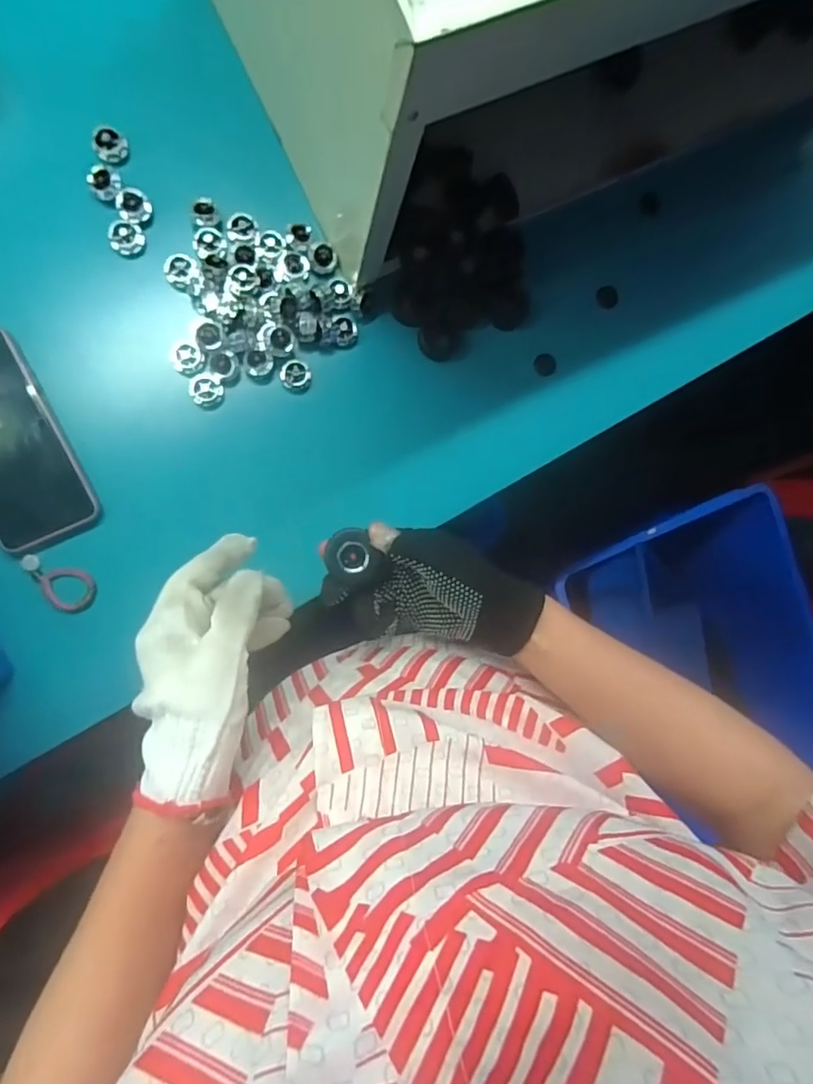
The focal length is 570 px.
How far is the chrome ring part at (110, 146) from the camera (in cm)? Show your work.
Edges: (110, 127), (110, 166)
True size ~ 3.2 cm
Size in the image = 166 - 127 = 39 px
Depth = focal length * true size / size in the image = 570 * 3.2 / 39 = 46.8 cm
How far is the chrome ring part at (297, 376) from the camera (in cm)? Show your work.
Edges: (295, 358), (295, 393)
True size ~ 3.0 cm
Size in the image = 393 - 358 = 35 px
Depth = focal length * true size / size in the image = 570 * 3.0 / 35 = 48.9 cm
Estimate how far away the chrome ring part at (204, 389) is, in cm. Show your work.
Edges: (207, 373), (207, 410)
True size ~ 3.2 cm
Size in the image = 410 - 373 = 37 px
Depth = focal length * true size / size in the image = 570 * 3.2 / 37 = 49.3 cm
